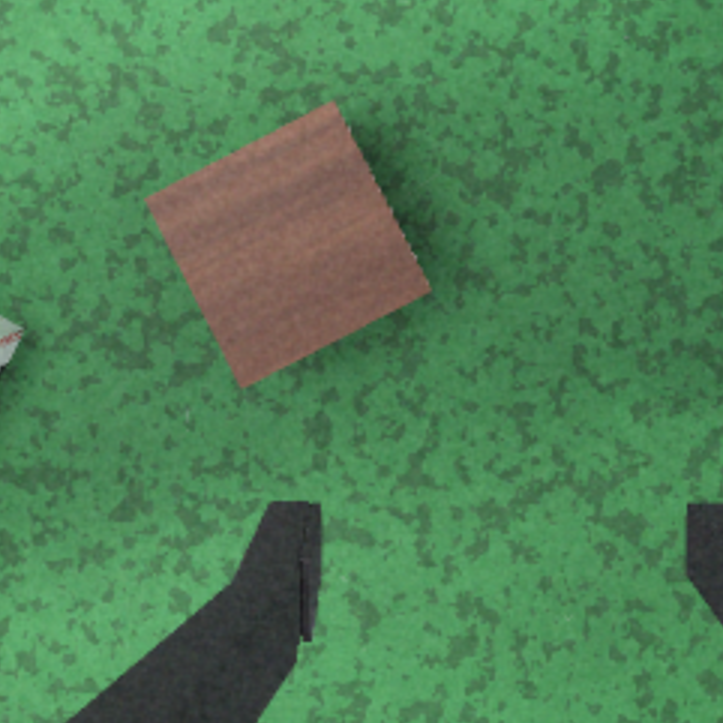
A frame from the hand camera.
The block located at 289,244 appears at a camera distance of 19.5 centimeters.
The spot at 586,205 lies at a distance from the block located at 289,244 of about 9.6 centimeters.
The camera is separated from the spot at 403,406 by 25.3 centimeters.
Weighing the spot at 586,205 against the spot at 322,181 for camera distance, the nearer is the spot at 322,181.
From where the picture was taken, the spot at 628,340 is about 24.7 centimeters away.
The 3D distance between the spot at 721,646 and the spot at 343,565 comes to 11.2 centimeters.
Straight-line distance, the spot at 403,406 to the spot at 322,181: 8.4 centimeters.
